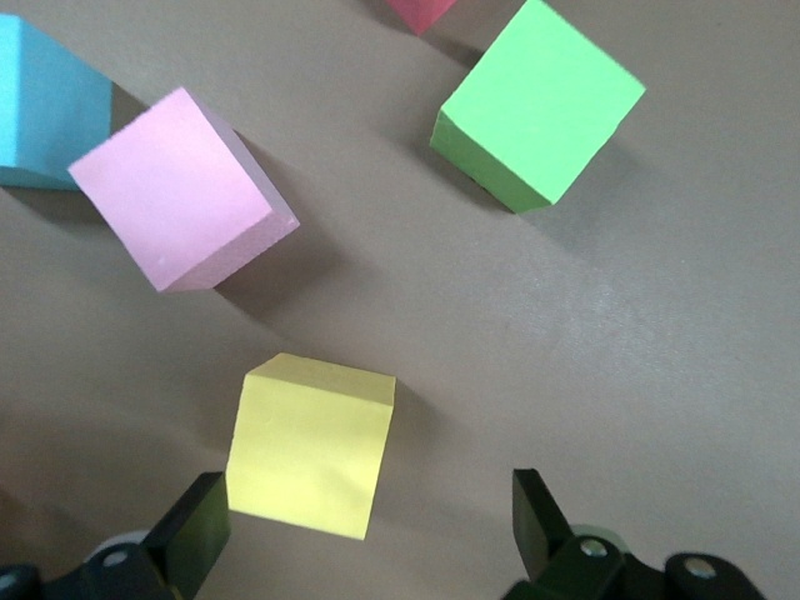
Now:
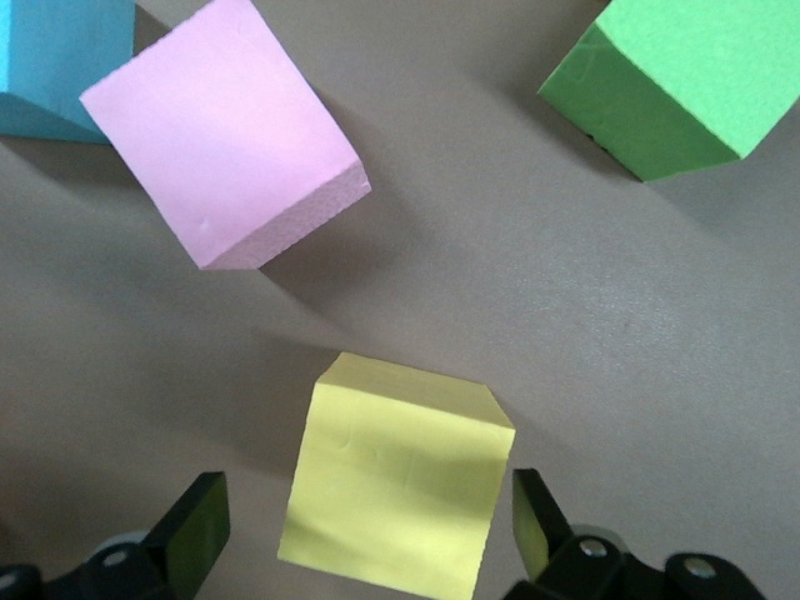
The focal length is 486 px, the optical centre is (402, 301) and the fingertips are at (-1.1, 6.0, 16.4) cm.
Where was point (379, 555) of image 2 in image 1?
[295, 503]
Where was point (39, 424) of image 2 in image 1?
[39, 415]
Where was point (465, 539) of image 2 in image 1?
[359, 488]
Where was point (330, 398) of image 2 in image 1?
[256, 385]
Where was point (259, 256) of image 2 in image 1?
[210, 279]
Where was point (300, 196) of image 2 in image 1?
[231, 238]
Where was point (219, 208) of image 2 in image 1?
[171, 247]
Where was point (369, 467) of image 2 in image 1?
[287, 437]
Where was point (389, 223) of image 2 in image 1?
[316, 250]
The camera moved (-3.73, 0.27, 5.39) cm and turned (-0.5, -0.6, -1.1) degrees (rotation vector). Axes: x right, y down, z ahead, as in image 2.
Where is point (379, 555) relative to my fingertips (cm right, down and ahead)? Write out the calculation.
In image 1: (295, 503)
Lens distortion: small
Without the rotation = (295, 503) rotated by (0.5, 0.6, 1.1) degrees = (297, 496)
Shift in x = 297 - 379 = -82 px
Pixels from centre = 297 - 402 = -105 px
Depth = (focal length * move right - pixels from centre * move ahead) / shift = (486 * (-3.73) - (-105) * 5.39) / (-82) = (-1812.78 - (-565.95)) / (-82) = -1246.83 / (-82) = 15.2 cm
Right of the camera = (x - centre x) * depth / focal length = (379 - 402) * 15.2 / 486 = -0.7 cm
Down from the camera = (y - centre y) * depth / focal length = (555 - 301) * 15.2 / 486 = 7.9 cm
Offset = (right, down, depth) - fingertips = (-0.7, 7.9, 15.2) - (-1.1, 6.0, 16.4) = (0.4, 1.9, -1.2) cm
Between the fingers? no
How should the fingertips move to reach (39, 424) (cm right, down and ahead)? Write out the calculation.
In image 1: (39, 415)
Lens distortion: small
Without the rotation = (39, 415) rotated by (0.5, 0.6, 1.1) degrees = (46, 403)
Shift in y = 403 - 424 = -21 px
Pixels from centre = 403 - 301 = 102 px
Depth = (focal length * move down - pixels from centre * move ahead) / shift = (486 * 0.27 - 102 * 5.39) / (-21) = (131.22 - 549.78) / (-21) = -418.56 / (-21) = 19.9 cm
Right of the camera: about -15.1 cm
Down from the camera: about 5.1 cm
Offset = (right, down, depth) - fingertips = (-15.1, 5.1, 19.9) - (-1.1, 6.0, 16.4) = (-14.0, -0.9, 3.5) cm
Between the fingers? no
